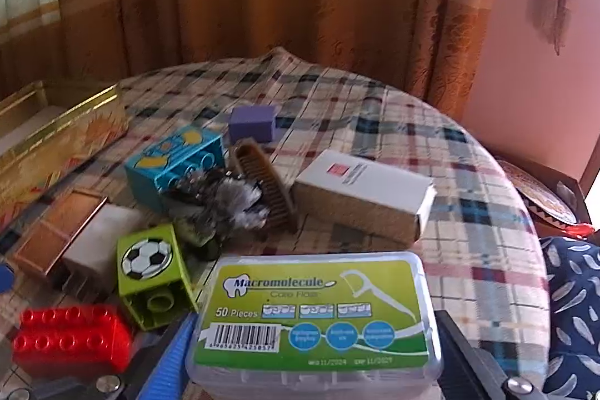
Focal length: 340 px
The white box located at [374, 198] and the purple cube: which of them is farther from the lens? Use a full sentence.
Of the white box located at [374, 198] and the purple cube, the more distant from the viewpoint is the purple cube.
